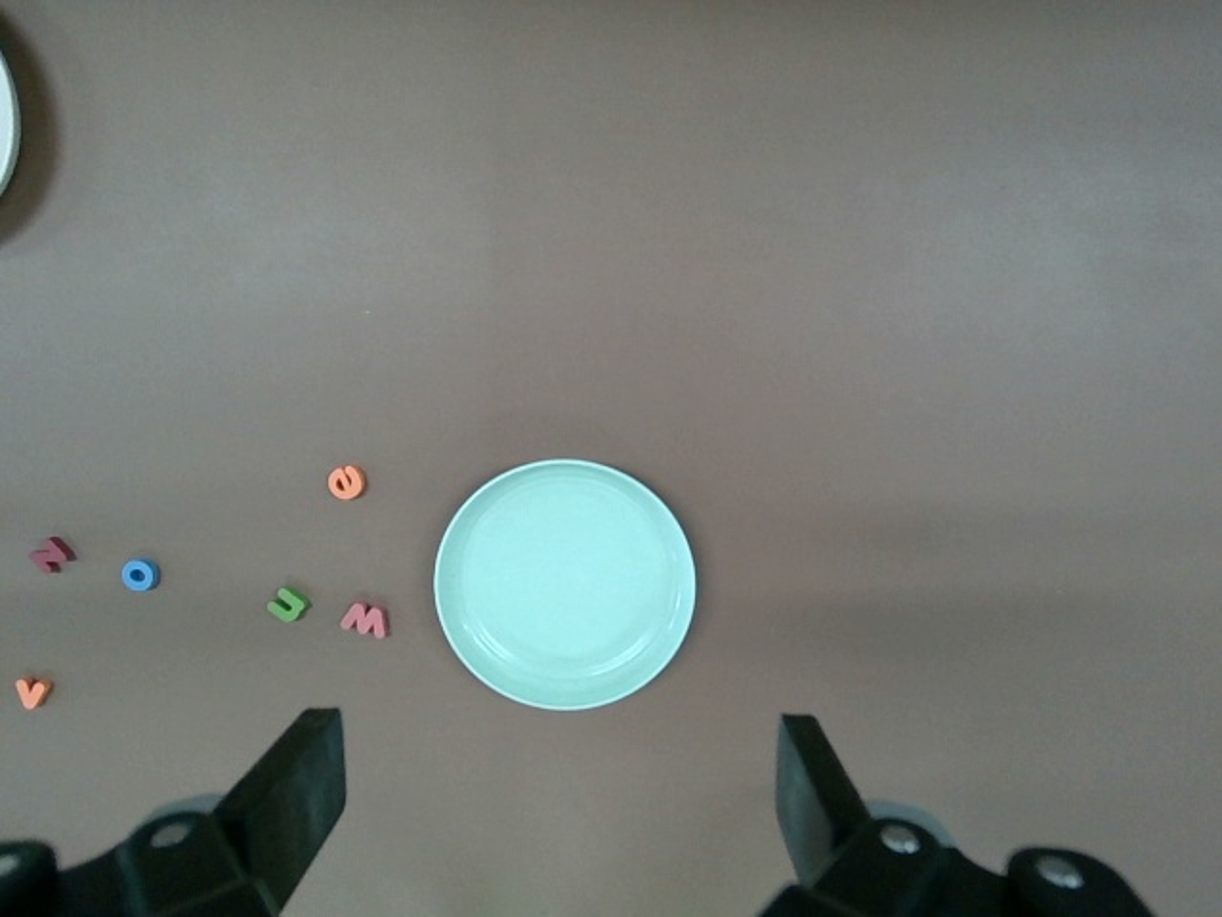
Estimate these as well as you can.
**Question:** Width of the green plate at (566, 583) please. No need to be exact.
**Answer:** 8 inches

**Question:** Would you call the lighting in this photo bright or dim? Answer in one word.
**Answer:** Dim

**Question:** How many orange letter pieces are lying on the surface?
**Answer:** There are two orange letter pieces.

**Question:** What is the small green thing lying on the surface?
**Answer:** A toy letter U

